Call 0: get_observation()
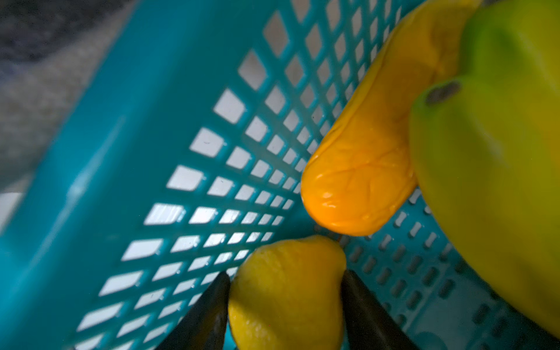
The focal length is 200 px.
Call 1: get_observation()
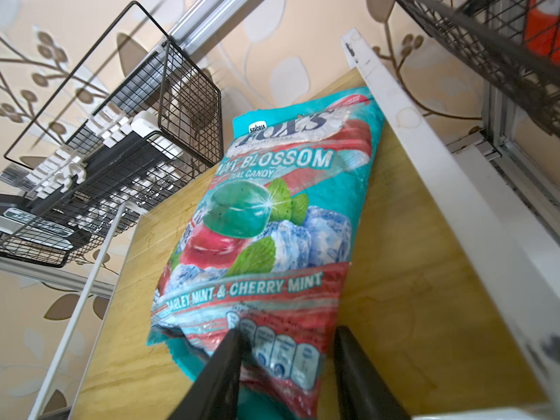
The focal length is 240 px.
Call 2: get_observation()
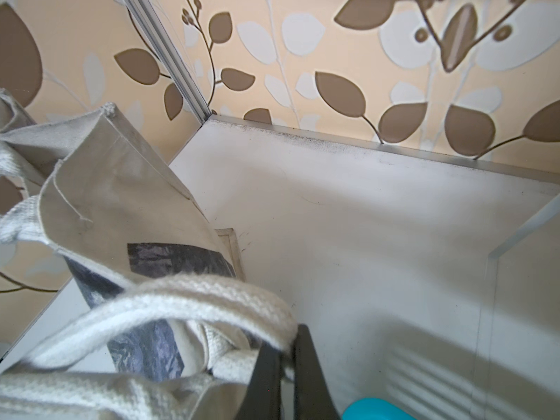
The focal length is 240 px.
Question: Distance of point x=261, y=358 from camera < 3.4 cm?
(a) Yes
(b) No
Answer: b

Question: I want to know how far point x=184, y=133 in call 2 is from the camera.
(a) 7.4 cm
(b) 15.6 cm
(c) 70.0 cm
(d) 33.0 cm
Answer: c

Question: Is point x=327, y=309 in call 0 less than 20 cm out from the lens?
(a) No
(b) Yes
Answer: b

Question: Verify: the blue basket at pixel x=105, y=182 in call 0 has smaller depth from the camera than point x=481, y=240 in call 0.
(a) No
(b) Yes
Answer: b

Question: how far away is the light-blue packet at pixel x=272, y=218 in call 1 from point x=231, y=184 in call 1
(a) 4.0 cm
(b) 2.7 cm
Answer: a

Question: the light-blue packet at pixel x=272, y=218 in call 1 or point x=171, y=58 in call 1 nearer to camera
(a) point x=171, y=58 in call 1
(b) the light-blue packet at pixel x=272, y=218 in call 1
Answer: b

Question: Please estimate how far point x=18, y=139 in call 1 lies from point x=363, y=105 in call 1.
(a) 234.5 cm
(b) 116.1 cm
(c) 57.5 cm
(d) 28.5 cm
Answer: c

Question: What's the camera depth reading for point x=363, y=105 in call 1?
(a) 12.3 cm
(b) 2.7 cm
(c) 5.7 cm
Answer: a

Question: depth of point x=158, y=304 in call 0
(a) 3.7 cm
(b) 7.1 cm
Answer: b

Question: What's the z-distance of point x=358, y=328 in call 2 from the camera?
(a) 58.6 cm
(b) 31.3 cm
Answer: b

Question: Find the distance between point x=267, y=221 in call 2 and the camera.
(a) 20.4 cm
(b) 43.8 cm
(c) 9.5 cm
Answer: b

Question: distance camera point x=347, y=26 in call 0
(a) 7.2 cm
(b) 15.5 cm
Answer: a

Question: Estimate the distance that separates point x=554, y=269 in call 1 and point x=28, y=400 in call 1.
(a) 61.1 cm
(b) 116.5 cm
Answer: b

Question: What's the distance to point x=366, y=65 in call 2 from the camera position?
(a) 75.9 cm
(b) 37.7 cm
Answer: b

